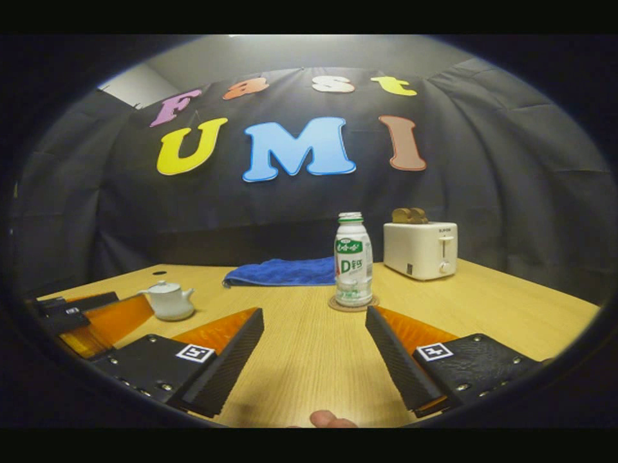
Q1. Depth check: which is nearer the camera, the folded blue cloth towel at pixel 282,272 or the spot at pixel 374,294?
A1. the spot at pixel 374,294

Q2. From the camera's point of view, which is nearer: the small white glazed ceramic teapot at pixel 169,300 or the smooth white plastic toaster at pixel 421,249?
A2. the small white glazed ceramic teapot

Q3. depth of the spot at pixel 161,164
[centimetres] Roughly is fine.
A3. ~58 cm

